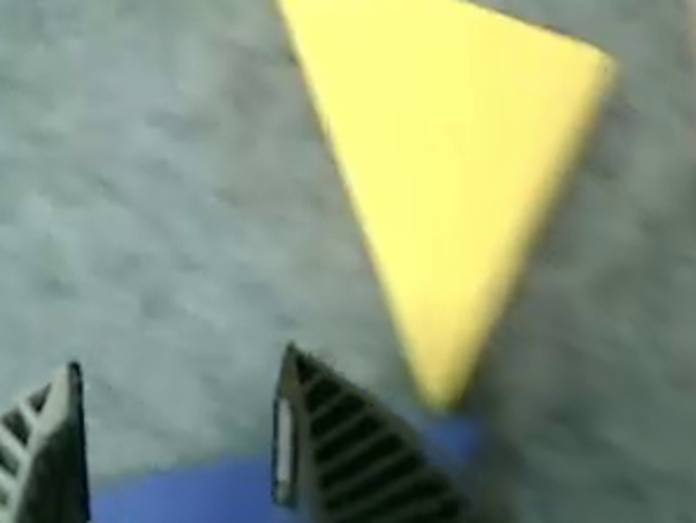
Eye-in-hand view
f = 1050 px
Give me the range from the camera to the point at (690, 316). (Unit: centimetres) 16.6 centimetres
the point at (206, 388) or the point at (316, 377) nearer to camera the point at (316, 377)
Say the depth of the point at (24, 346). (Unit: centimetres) 16.7 centimetres
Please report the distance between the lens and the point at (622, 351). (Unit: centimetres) 16.4 centimetres
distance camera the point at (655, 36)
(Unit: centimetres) 18.0 centimetres
